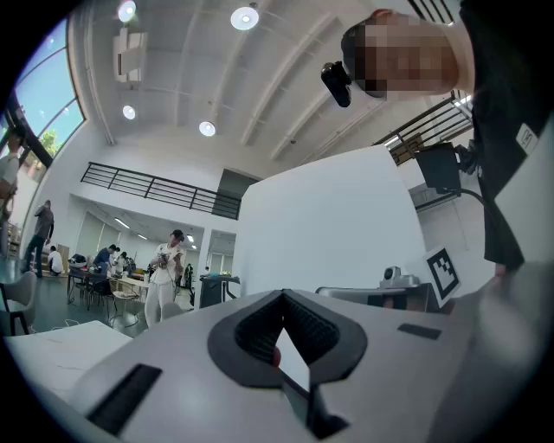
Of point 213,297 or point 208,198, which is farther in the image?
point 208,198

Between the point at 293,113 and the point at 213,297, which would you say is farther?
the point at 293,113

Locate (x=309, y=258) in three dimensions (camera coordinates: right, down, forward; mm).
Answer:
(282, 316, 1117)

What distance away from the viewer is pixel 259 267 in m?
1.975

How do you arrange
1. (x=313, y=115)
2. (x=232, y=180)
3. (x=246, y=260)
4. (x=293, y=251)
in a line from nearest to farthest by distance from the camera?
1. (x=293, y=251)
2. (x=246, y=260)
3. (x=313, y=115)
4. (x=232, y=180)

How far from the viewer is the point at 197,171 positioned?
3.903m

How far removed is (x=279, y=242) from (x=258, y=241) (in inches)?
27.90

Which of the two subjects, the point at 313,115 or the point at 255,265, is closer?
the point at 255,265

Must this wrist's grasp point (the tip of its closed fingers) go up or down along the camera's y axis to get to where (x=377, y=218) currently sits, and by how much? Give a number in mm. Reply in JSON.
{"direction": "up", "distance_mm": 80}

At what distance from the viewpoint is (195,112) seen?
321.9cm

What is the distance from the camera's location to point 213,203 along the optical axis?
395.1 cm

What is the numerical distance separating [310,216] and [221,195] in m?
3.641

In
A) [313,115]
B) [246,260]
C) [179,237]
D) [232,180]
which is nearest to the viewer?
[179,237]

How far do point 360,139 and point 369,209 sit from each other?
5.195m

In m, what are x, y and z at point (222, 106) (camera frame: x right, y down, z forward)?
(-1.885, -3.941, 3.341)

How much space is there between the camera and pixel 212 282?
6.215 ft

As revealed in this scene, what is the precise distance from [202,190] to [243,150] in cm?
251.6

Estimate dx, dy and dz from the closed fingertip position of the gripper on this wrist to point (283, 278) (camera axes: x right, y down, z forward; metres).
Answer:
(0.056, 0.561, 1.266)

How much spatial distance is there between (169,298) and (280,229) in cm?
194.1

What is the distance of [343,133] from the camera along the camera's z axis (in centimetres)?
392.3

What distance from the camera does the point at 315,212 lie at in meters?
1.193

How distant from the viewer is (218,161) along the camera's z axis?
4359mm

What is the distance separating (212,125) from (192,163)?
5.083 feet

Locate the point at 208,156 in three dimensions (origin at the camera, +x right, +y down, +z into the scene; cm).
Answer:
(-257.7, -248.0, 419.1)

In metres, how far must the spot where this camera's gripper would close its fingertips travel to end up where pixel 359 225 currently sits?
0.861

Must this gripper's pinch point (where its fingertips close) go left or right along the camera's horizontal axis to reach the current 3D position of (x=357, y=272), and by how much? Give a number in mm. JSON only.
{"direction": "right", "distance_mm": 496}

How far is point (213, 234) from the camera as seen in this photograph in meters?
4.055
